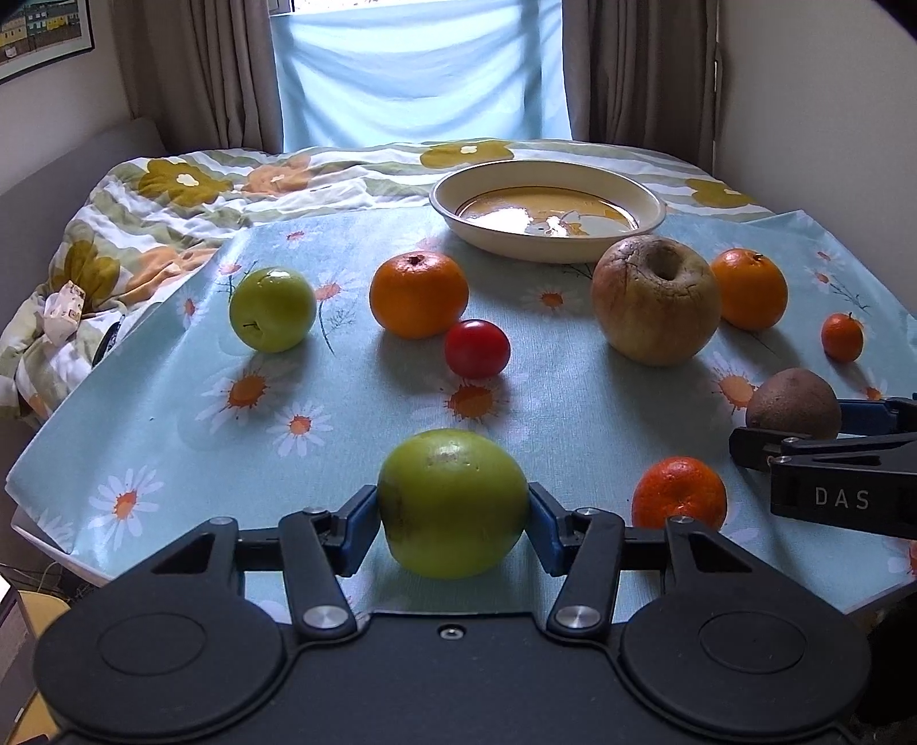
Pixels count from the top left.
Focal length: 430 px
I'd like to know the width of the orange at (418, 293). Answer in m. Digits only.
0.056
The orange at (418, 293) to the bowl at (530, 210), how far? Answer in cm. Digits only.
19.6
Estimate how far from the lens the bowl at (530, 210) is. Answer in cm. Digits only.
35.7
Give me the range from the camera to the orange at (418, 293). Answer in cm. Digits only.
22.5
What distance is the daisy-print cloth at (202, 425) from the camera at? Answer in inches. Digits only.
8.5
